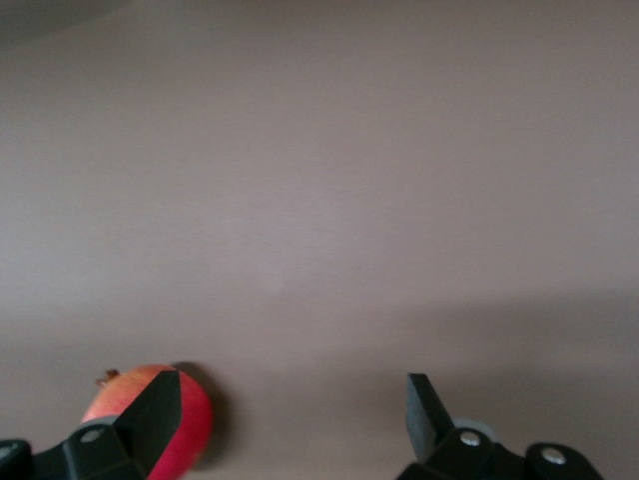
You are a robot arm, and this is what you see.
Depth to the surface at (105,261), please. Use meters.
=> 0.321 m.
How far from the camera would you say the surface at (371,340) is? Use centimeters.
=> 26.8 cm.
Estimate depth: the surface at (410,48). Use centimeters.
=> 27.9 cm.
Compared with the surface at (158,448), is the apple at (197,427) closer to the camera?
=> No.
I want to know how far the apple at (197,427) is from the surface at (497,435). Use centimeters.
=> 19.6 cm.
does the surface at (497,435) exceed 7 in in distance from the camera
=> Yes.
